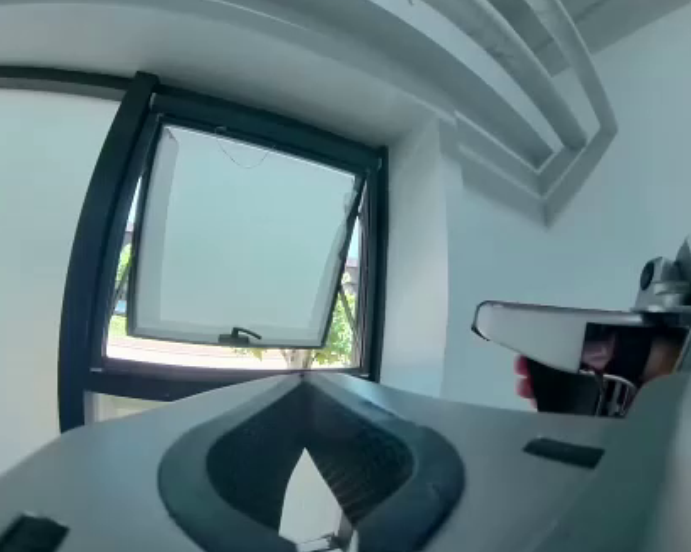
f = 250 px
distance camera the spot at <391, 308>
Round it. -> 89 cm
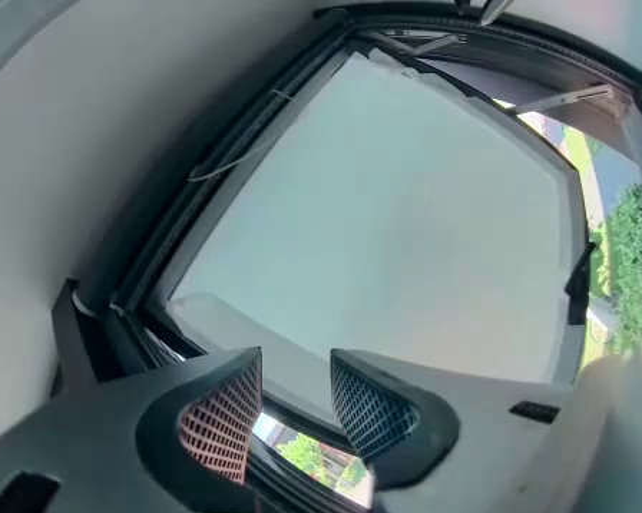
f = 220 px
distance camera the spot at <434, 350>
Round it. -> 32 cm
